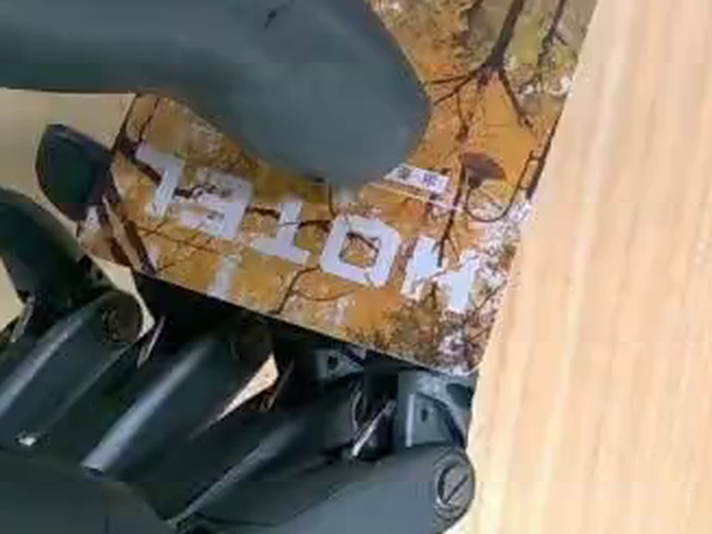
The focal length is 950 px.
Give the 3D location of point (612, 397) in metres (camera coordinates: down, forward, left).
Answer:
(0.033, 0.236, -0.065)

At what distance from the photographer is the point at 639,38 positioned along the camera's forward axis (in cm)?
21.7

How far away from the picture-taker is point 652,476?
0.244 m

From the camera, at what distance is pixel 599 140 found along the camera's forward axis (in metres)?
0.220

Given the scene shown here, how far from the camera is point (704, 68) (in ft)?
0.735

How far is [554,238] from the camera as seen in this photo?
22.2 centimetres

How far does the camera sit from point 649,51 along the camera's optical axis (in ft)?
0.719

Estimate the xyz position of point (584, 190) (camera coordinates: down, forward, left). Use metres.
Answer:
(-0.018, 0.222, -0.054)

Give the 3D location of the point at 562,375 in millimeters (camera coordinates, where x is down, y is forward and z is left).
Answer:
(27, 230, -51)

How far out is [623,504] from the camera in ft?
0.800

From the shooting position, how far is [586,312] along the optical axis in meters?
0.228

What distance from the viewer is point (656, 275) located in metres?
0.232
